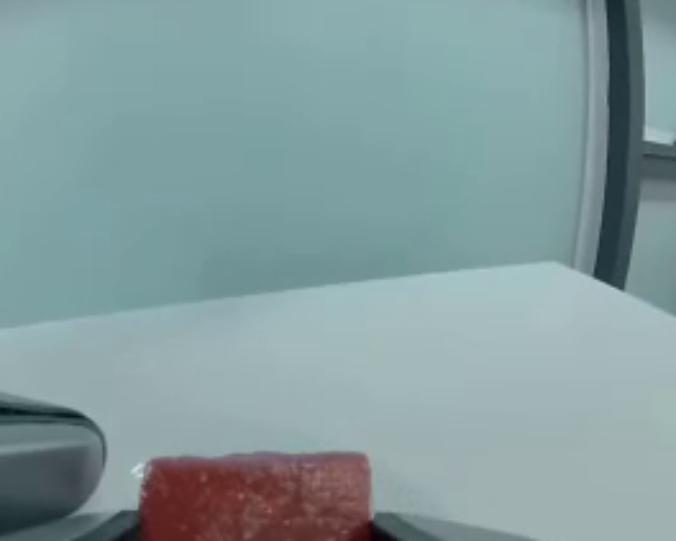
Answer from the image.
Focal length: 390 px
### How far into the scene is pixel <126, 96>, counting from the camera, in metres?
About 0.590 m.

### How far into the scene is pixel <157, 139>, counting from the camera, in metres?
About 0.628 m.

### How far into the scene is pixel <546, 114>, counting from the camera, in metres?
About 0.927 m.

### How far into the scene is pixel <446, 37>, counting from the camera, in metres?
About 0.784 m.

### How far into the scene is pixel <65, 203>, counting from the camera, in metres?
About 0.589 m.

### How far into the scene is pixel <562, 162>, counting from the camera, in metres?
About 0.986 m.

